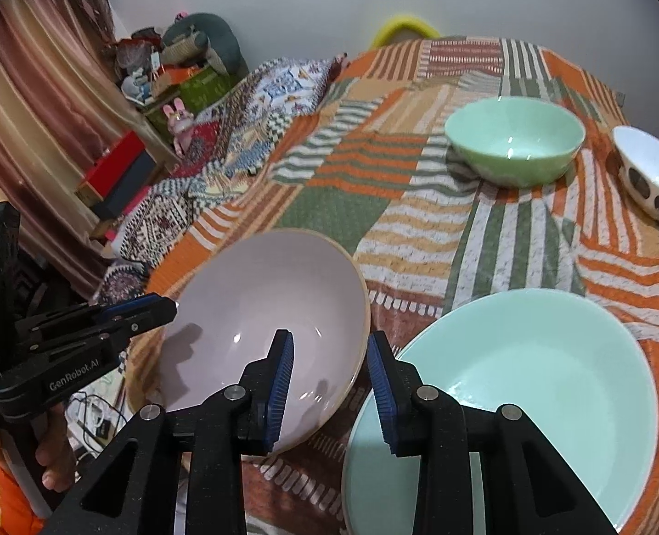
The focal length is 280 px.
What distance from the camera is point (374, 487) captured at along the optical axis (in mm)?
110

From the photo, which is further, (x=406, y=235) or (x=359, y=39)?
(x=359, y=39)

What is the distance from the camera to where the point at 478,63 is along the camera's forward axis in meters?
0.432

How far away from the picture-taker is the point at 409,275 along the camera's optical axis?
0.656 ft

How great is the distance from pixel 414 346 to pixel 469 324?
0.034m

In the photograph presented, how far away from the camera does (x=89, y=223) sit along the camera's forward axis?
1.065 metres

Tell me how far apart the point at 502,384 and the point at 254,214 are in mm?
294

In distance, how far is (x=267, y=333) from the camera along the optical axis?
0.180 metres

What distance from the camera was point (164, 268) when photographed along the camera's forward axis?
1.136 ft

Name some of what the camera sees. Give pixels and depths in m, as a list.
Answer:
- mint plate (533, 379): 0.119 m
- green bowl (514, 146): 0.239 m

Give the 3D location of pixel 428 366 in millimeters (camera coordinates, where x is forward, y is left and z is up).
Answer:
(139, -53, -53)

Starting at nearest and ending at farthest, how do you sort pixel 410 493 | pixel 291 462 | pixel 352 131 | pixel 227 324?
pixel 410 493
pixel 291 462
pixel 227 324
pixel 352 131

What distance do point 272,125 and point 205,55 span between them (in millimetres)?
1141

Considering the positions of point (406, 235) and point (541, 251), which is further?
point (406, 235)

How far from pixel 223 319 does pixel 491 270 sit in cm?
18.7

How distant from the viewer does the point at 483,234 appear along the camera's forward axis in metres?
0.183

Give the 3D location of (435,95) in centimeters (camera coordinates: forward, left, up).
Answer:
(37.3, -17.0, 27.7)

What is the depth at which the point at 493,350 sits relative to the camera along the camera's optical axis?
0.446 feet
